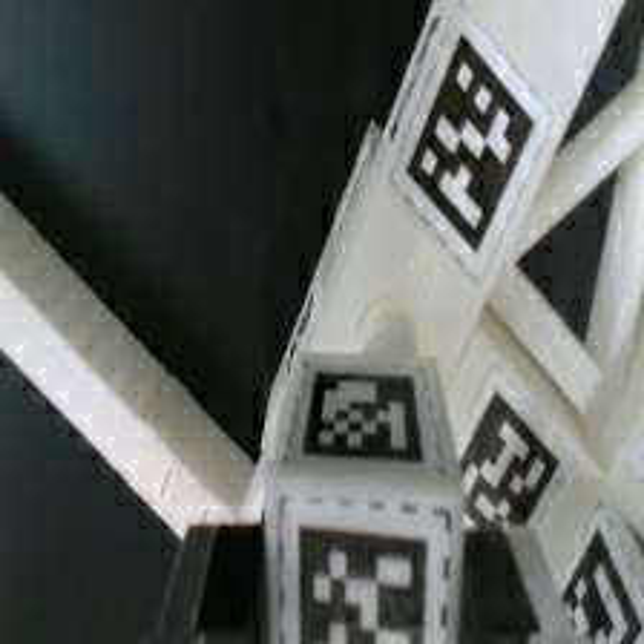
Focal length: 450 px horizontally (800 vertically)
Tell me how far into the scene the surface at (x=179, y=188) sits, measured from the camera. 0.220 metres
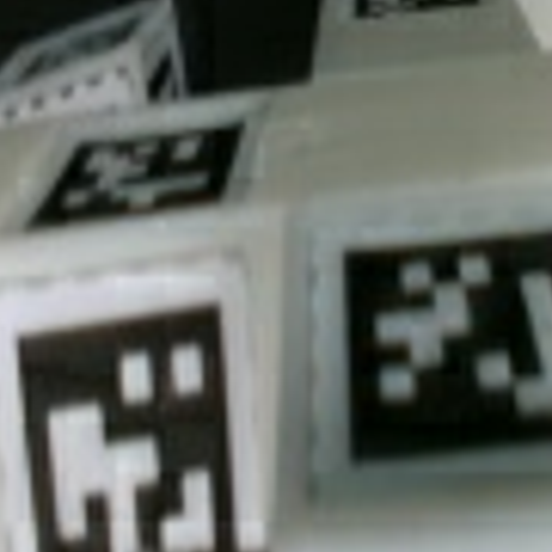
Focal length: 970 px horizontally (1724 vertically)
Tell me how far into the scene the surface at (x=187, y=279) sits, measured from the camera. 0.094 metres
